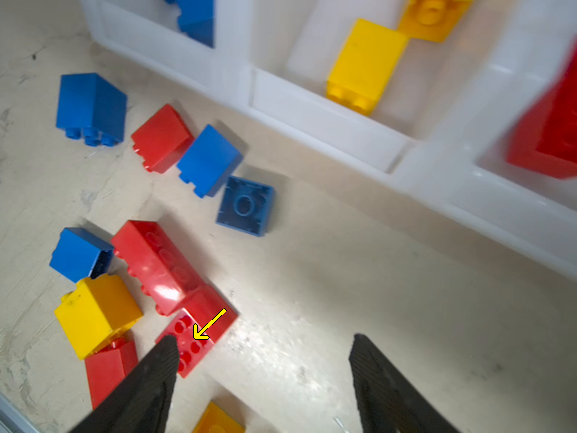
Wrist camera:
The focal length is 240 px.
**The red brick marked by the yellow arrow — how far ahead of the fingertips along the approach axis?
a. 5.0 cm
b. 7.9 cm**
a.

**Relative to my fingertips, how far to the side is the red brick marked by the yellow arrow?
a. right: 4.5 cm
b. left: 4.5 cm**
b.

